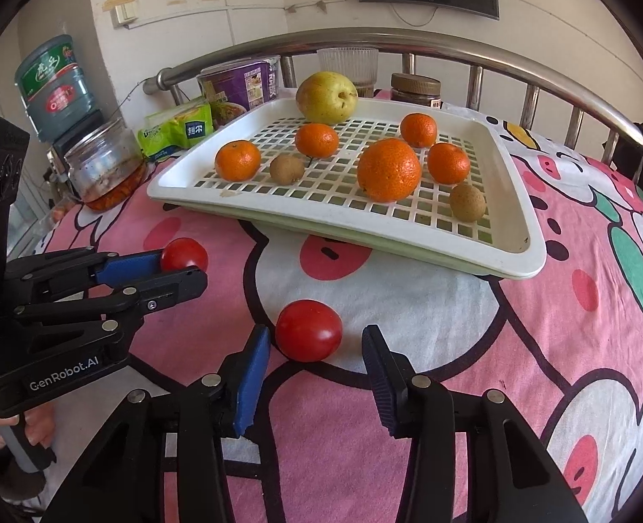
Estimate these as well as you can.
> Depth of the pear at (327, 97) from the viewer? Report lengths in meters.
The pear at (327, 97) sits about 0.241 meters away.
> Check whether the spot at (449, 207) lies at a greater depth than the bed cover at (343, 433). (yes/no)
Yes.
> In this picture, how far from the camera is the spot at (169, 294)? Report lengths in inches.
Close to 4.6 inches.
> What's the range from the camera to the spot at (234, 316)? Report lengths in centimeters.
That's 14.3 centimeters.
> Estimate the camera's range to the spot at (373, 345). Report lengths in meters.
Close to 0.097 meters.
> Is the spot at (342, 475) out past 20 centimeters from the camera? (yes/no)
No.
